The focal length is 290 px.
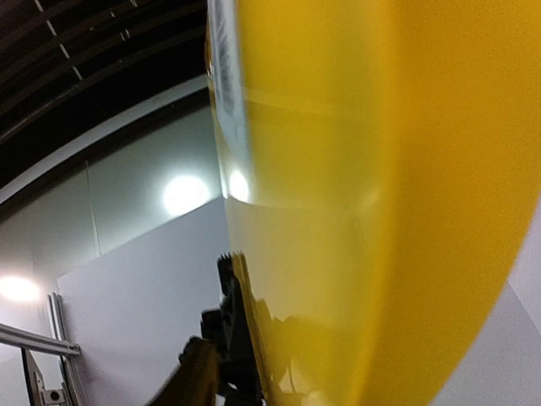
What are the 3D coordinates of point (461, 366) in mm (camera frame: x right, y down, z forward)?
(430, 355, 463)

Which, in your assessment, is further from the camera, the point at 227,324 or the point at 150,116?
the point at 150,116

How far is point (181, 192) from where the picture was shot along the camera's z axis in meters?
1.121

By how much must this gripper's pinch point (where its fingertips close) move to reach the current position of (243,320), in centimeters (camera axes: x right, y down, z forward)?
(-2.0, 6.4, 18.2)

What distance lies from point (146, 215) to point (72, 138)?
705mm

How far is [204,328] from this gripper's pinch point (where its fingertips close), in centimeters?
24.7

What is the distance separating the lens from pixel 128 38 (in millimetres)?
1045

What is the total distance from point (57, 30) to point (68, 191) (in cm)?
75.1

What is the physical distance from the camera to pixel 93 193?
1.163 meters

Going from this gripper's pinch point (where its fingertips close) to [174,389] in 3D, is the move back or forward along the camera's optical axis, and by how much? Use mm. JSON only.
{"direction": "back", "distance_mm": 31}

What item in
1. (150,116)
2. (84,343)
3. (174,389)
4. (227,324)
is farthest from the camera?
(150,116)

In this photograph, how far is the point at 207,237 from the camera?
2.216 ft

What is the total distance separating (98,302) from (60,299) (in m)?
0.133

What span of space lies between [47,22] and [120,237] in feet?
3.127

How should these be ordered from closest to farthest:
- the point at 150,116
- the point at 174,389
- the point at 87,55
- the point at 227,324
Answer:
the point at 174,389 → the point at 227,324 → the point at 87,55 → the point at 150,116

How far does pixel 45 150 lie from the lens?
4.062ft

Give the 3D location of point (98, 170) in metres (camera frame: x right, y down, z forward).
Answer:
(-0.792, -0.159, 1.228)

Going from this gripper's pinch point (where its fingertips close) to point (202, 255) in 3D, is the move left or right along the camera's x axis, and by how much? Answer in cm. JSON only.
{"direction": "left", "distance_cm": 14.2}

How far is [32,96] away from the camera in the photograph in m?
0.997

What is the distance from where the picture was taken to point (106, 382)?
504 millimetres

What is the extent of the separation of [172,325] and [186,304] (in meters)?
0.058

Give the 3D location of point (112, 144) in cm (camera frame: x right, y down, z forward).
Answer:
(-76.3, -29.8, 129.9)

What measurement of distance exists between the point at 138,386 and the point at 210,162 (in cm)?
88.6

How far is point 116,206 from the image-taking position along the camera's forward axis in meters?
1.115

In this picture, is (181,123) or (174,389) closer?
(174,389)

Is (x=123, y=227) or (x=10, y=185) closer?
(x=123, y=227)

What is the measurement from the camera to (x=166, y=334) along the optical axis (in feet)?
1.842
